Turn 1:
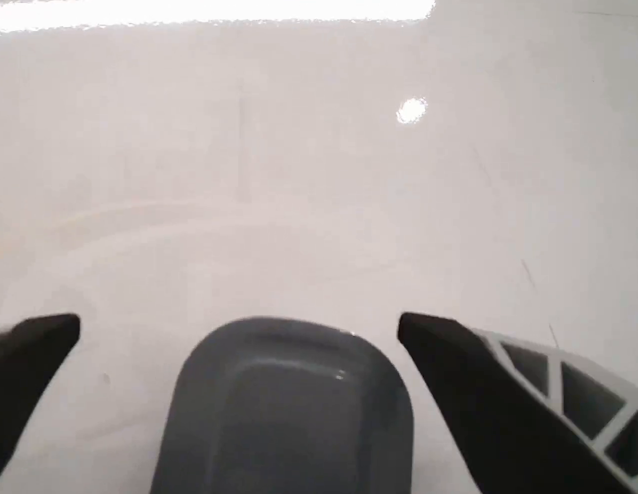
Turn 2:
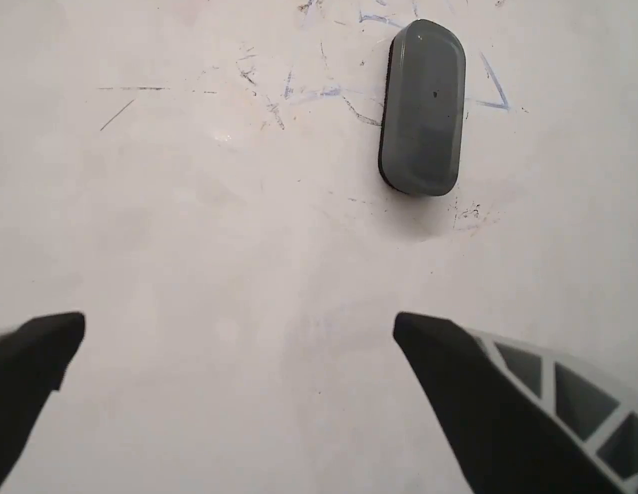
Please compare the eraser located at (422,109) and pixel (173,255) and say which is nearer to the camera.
Pixel (173,255)
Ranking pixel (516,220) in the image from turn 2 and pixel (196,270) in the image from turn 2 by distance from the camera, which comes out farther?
Pixel (516,220) in the image from turn 2
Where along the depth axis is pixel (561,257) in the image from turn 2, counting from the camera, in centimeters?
44.3 cm
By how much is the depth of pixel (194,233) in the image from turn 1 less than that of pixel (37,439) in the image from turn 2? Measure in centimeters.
7.1 cm
